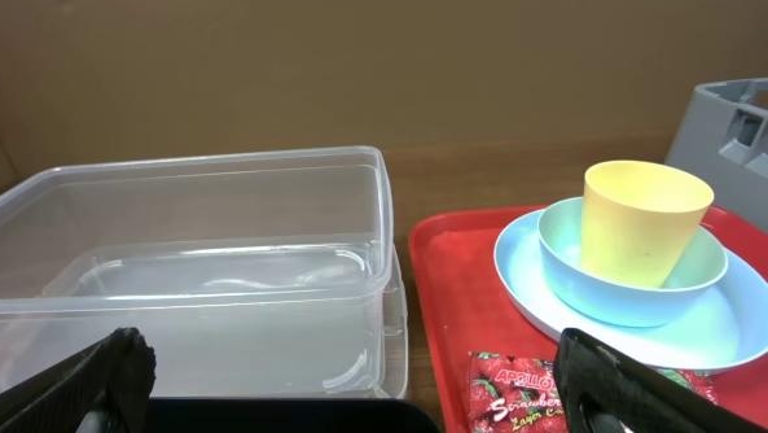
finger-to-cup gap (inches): 10.6
